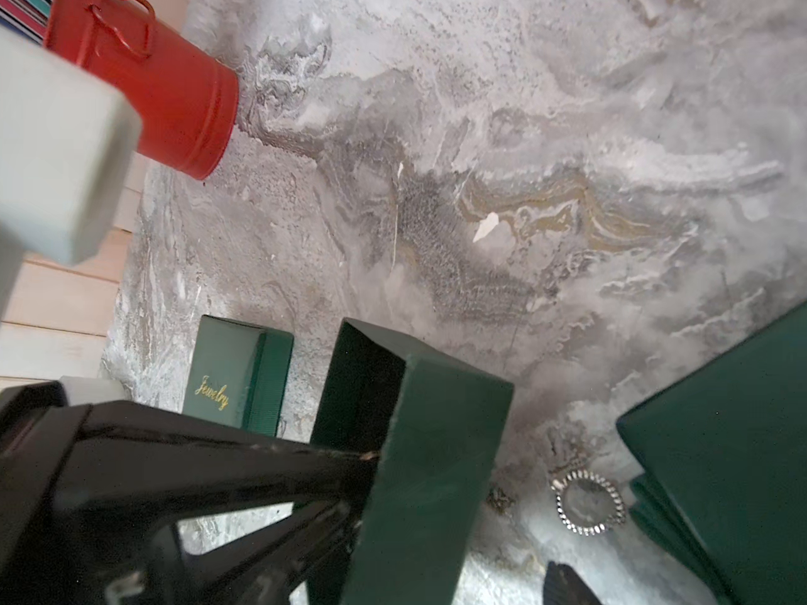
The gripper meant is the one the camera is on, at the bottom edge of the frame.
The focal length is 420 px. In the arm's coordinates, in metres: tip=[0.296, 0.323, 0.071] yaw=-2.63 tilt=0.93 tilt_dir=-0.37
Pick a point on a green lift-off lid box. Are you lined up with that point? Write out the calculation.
Green lift-off lid box: pixel (242, 353)
Where the gripper would land, going straight down: (538, 546)
Gap right in the picture ≈ -0.160 m
Gap up in the picture ≈ 0.076 m
Picture right, in the arm's axes = (cos(yaw), sin(yaw)) = (cos(-2.63), sin(-2.63)) = (-0.872, -0.490)
Picture up, in the arm's axes = (-sin(yaw), cos(yaw)) = (0.490, -0.872)
Move = gap right × picture right + gap up × picture up = -0.160 × (-0.872, -0.490) + 0.076 × (0.490, -0.872) = (0.177, 0.012) m
New position = tip + move = (0.296, 0.323) + (0.177, 0.012) = (0.473, 0.335) m
Distance to move = √(0.177² + 0.012²) = 0.177 m
Lined up (within 0.02 m)? 0.177 ≥ 0.02, so no
